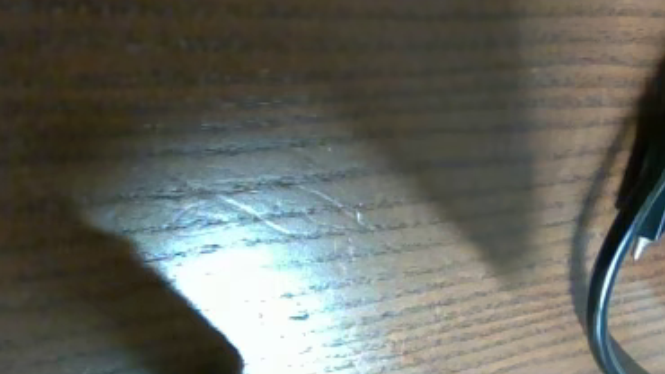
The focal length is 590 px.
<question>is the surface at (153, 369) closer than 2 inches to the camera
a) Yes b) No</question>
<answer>b) No</answer>
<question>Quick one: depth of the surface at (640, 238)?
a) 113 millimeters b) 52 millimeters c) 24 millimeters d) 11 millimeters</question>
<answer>a) 113 millimeters</answer>
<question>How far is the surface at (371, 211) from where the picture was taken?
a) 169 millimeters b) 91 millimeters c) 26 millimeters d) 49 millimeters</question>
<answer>b) 91 millimeters</answer>
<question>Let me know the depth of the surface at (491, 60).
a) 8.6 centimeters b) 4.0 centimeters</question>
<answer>a) 8.6 centimeters</answer>
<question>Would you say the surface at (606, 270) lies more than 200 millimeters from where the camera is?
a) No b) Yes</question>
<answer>a) No</answer>
